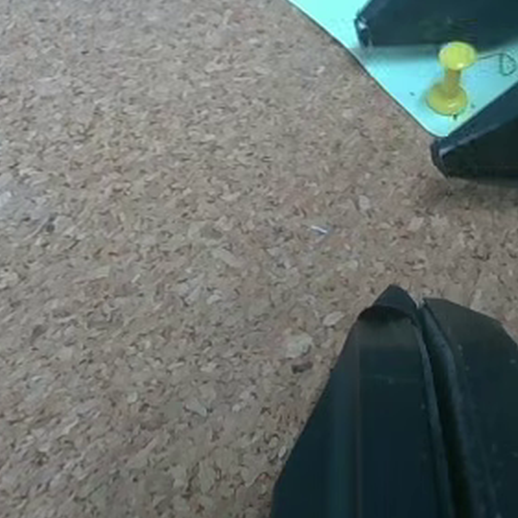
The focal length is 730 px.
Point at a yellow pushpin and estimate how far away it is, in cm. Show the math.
Location: (447, 98)
Endpoints: (444, 113), (458, 42)
Size in pixels = sqrt((458 - 444)**2 + (113 - 42)**2) = 72 px
Actual size ~ 1.4 cm
Distance from the camera = focal length * actual size / size in pixels = 730 * 1.4 / 72 = 14.2 cm
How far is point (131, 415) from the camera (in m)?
0.10
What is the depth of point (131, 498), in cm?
8.8
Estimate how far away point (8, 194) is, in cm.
11.8
